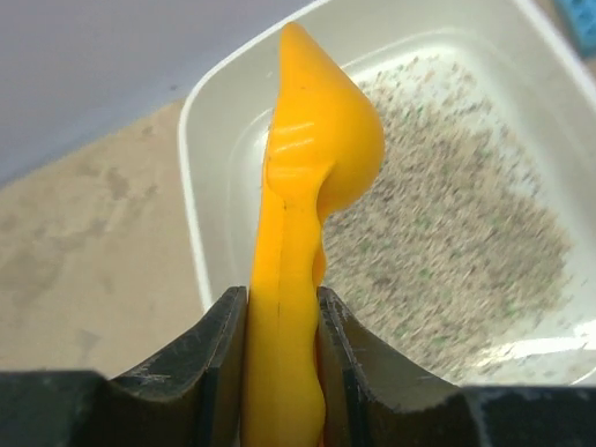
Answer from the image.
- Which one is more distant from the lens: pixel (146,176) or pixel (524,141)?
- pixel (146,176)
- Is pixel (403,417) further back in the scene than pixel (407,226)?
- no
- Depth to pixel (148,214), please.
- about 47.6 centimeters
- Need depth of pixel (401,303) from the camera.
- about 33.6 centimeters
